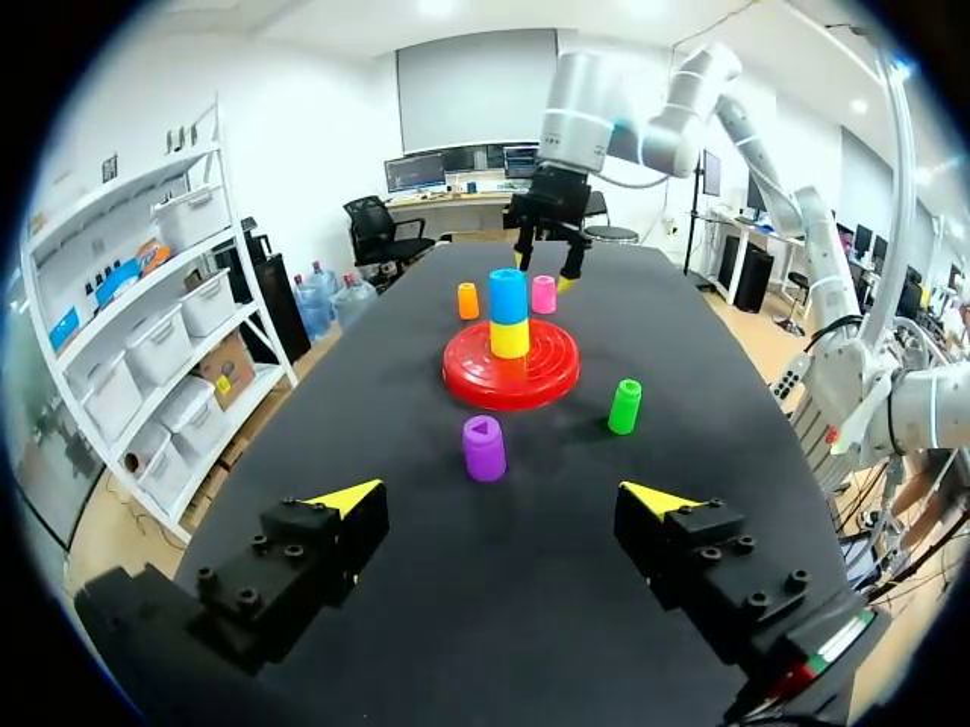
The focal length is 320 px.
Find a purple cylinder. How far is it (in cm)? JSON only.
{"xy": [485, 449], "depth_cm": 25.4}
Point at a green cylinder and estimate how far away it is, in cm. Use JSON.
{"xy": [625, 406], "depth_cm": 28.8}
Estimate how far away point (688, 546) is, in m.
0.058
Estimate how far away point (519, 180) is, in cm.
279.2
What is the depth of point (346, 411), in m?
0.358
